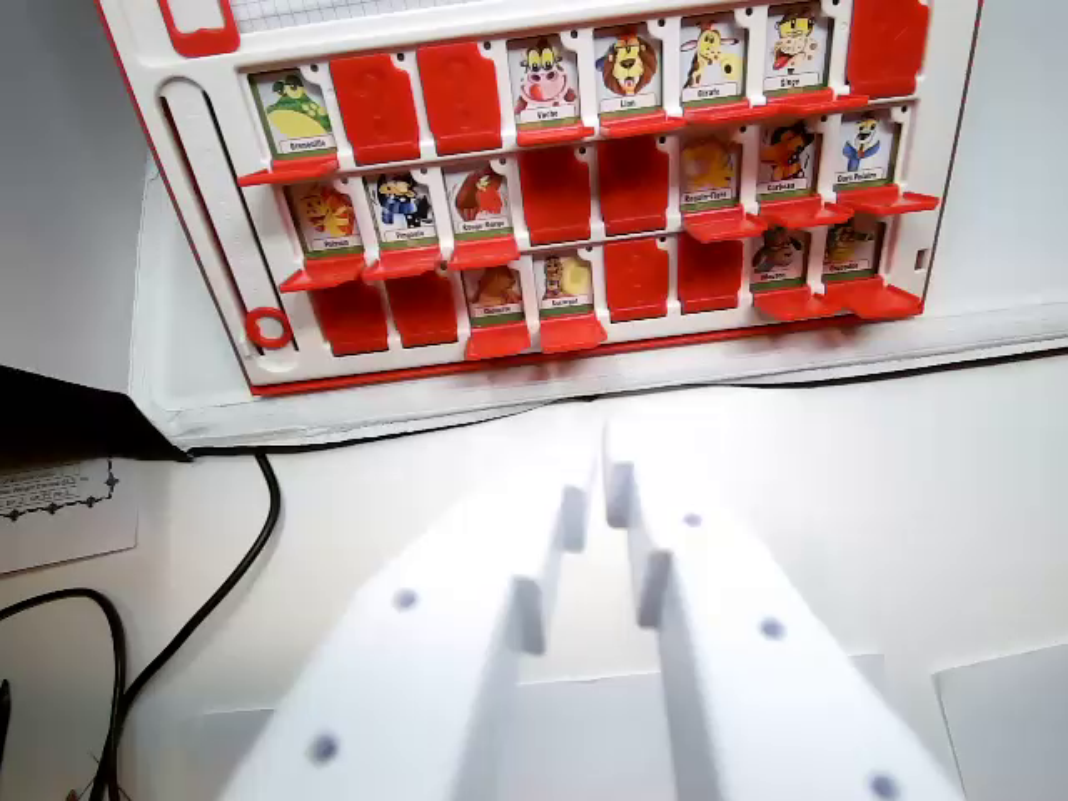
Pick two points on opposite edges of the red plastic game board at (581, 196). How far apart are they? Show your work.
Real span ≈ 29.6 cm
Edges: (174, 196), (938, 196)
Span in the image = 938 − 174 = 764 px
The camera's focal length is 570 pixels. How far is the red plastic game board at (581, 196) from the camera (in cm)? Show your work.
Distance = focal length × real span ÷ span in the image = 570 × 29.6 ÷ 764 = 22.1 cm
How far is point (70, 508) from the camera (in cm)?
27.6
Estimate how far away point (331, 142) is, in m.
0.22
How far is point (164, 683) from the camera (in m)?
0.25
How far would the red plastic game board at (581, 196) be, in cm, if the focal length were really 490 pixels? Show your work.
Distance = focal length × real span ÷ span in the image = 490 × 29.6 ÷ 764 = 19.0 cm
